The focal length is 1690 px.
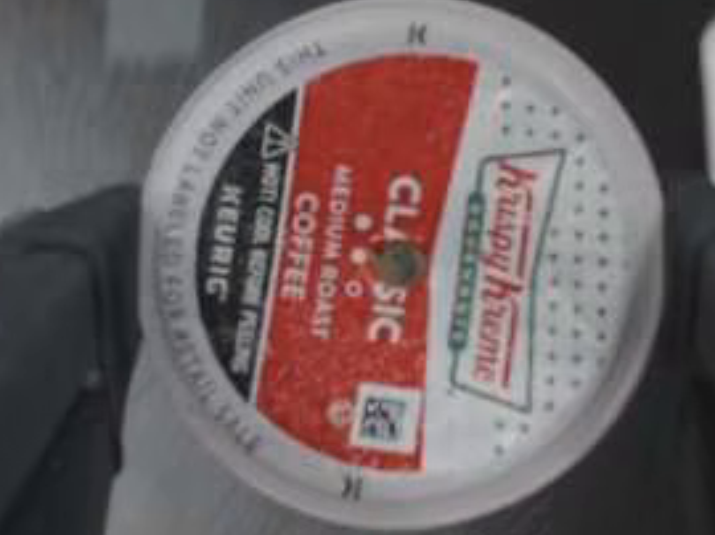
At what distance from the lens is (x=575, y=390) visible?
0.12m

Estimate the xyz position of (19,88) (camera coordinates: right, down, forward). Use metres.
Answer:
(-0.063, -0.033, 0.315)

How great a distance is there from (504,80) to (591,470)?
0.16 meters

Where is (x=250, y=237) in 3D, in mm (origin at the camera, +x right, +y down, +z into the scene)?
(-8, -2, 126)

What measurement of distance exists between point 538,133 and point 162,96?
0.19 m

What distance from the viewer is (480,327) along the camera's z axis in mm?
123

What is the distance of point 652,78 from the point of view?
0.30 m

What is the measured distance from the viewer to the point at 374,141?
0.13 metres

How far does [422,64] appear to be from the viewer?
0.412 feet

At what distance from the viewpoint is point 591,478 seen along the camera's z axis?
0.909 feet

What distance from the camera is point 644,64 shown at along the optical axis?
0.979ft

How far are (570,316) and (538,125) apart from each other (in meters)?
0.01

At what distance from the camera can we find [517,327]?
0.12 m

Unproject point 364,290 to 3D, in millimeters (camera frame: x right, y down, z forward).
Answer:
(0, 2, 125)

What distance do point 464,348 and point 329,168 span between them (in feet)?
0.06

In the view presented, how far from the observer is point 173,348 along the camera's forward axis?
0.413 feet
